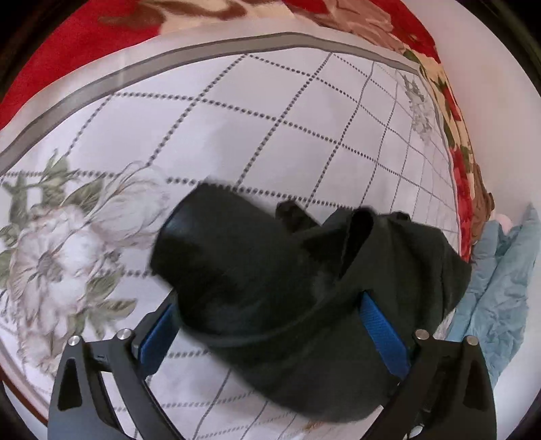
From the viewpoint of this photo, the spot at pixel (177, 151) is 10.5 cm away.
The distance separating the smooth white bedsheet at pixel (257, 135) and the spot at pixel (177, 151) is roughly 5.4 cm.
Relative to the camera, the smooth white bedsheet at pixel (257, 135) sits at a depth of 12.8 cm.
The spot at pixel (321, 130) lies at roughly 15.5 cm from the camera.
